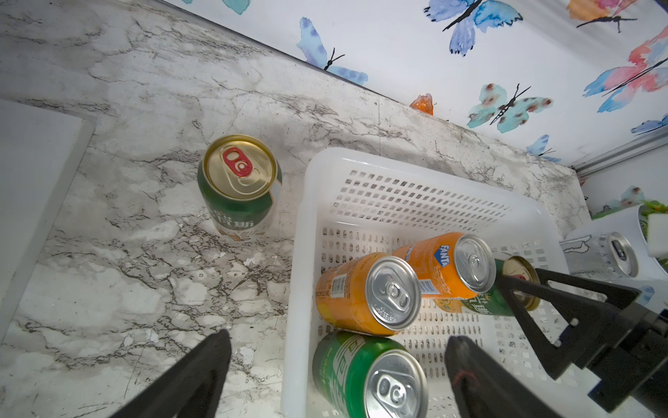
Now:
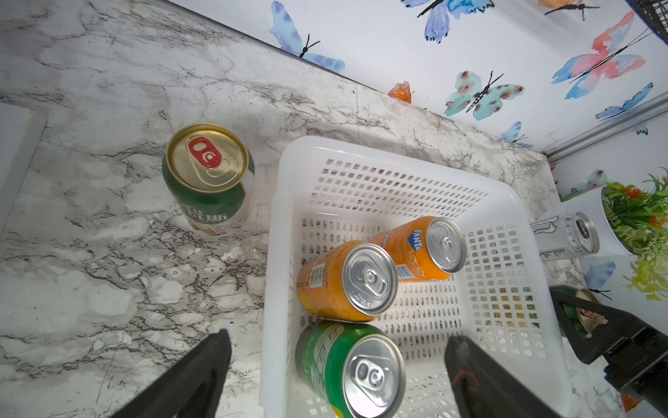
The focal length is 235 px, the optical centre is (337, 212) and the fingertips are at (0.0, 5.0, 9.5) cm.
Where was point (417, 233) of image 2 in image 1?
[444, 248]
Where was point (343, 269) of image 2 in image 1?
[367, 280]
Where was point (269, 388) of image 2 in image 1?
[290, 397]
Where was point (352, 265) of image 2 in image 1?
[375, 278]
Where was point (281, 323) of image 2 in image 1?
[304, 332]
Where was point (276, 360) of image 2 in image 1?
[299, 368]
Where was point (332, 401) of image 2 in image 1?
[352, 415]
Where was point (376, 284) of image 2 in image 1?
[399, 298]
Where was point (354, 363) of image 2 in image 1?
[375, 378]
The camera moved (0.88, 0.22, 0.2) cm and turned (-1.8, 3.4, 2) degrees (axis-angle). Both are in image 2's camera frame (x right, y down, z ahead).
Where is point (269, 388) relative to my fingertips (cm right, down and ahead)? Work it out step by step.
Match in image 1: (290, 397)
Lens distortion: small
Without the rotation = (290, 397) rotated by (1.8, -3.4, -2) degrees = (283, 389)
Parallax in x = 283 - 269 = 14 px
Pixels from centre = 283 - 337 = -54 px
Depth = (focal length * move right - pixels from centre * move ahead) / parallax = (235 * 0.88 - (-54) * 0.2) / 14 = (206.8 - (-10.8)) / 14 = 217.6 / 14 = 15.5 cm
Right of the camera ~ -4.5 cm
Down from the camera ~ 10.9 cm
Offset = (right, down, depth) - fingertips = (-4.5, 10.9, 15.5) - (0.0, 5.0, 9.5) = (-4.5, 5.9, 6.0) cm
Between the fingers? no
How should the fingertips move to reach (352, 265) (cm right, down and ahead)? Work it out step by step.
Match in image 1: (375, 278)
Lens distortion: small
Without the rotation = (375, 278) rotated by (1.8, -3.4, -2) degrees = (363, 269)
Parallax in x = 363 - 352 = 11 px
Pixels from centre = 363 - 337 = 26 px
Depth = (focal length * move right - pixels from centre * move ahead) / parallax = (235 * 0.88 - 26 * 0.2) / 11 = (206.8 - 5.2) / 11 = 201.6 / 11 = 18.3 cm
Right of the camera ~ 1.2 cm
Down from the camera ~ 3.9 cm
Offset = (right, down, depth) - fingertips = (1.2, 3.9, 18.3) - (0.0, 5.0, 9.5) = (1.2, -1.1, 8.8) cm
Between the fingers? no
